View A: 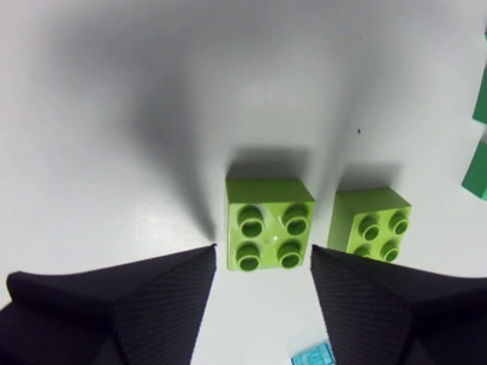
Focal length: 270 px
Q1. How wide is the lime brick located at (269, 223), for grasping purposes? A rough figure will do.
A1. 3 centimeters

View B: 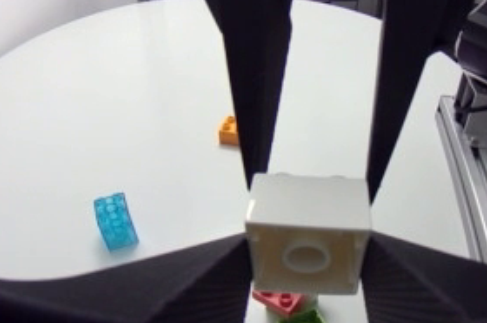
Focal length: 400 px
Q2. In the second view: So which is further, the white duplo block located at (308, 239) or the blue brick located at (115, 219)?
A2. The blue brick

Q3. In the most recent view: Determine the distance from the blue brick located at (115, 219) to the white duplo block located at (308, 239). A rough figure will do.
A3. 28 centimeters

